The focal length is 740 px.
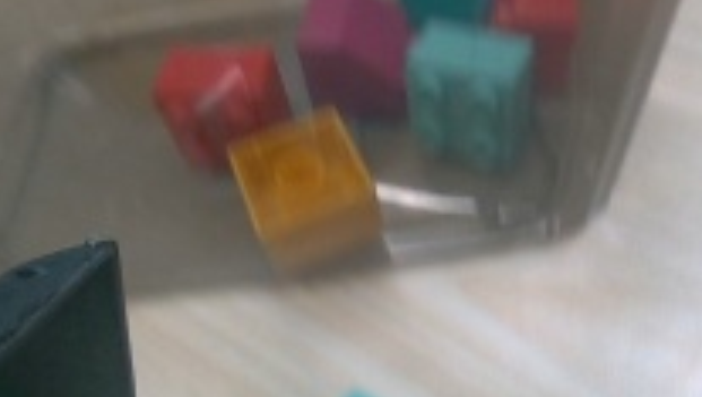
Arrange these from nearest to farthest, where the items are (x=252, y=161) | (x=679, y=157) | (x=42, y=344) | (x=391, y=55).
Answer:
(x=42, y=344), (x=391, y=55), (x=252, y=161), (x=679, y=157)

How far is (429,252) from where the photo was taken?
7.92 inches

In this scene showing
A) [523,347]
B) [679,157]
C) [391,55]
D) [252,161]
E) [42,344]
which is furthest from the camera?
[679,157]

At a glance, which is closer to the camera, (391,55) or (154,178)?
(391,55)

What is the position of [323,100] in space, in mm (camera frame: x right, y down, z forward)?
(-5, -19, 145)

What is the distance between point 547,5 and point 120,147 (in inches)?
3.45

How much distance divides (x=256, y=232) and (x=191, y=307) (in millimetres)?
38

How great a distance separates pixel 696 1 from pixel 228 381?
205mm

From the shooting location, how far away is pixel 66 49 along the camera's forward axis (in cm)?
12.8

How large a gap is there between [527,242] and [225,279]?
0.274ft

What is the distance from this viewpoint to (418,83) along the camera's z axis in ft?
0.466

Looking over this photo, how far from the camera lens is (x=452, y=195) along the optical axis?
178 millimetres

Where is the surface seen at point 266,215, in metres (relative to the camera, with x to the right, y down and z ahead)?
(-0.020, 0.004, 0.178)

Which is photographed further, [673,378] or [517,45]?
[673,378]

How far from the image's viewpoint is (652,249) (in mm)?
195

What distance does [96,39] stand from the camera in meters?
0.127

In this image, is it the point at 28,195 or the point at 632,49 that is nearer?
the point at 632,49

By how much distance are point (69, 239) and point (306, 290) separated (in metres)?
0.062

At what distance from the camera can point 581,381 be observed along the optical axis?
17.6 cm

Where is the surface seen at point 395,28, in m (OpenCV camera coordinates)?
(0.008, -0.030, 0.129)

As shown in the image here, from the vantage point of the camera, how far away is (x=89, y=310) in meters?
0.080

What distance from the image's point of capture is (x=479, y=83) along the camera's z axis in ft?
0.470

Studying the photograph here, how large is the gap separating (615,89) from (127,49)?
96mm
